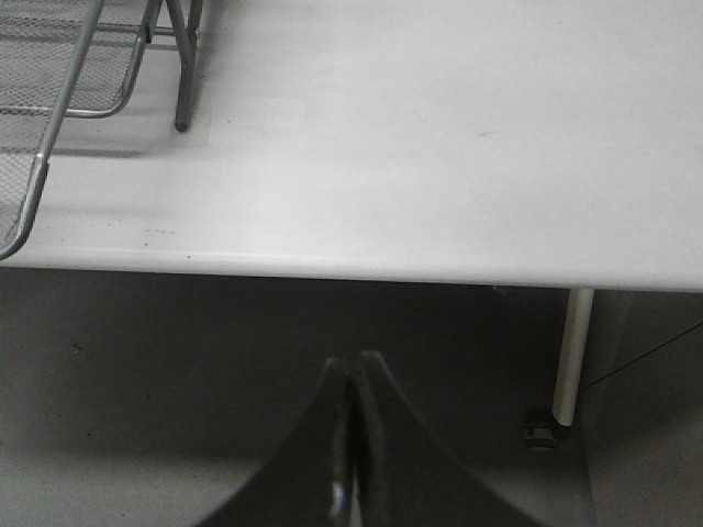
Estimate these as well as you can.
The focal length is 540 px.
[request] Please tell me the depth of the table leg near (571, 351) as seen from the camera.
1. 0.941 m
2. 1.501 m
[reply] 1. 0.941 m
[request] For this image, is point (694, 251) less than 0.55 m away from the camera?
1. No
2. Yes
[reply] 2. Yes
